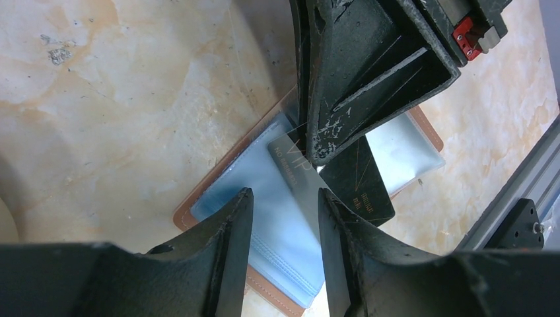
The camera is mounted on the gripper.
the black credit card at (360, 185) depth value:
17.2 cm
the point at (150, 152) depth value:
13.6 cm
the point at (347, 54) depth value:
11.8 cm
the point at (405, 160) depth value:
21.2 cm
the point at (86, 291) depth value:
3.1 cm
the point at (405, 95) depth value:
13.1 cm
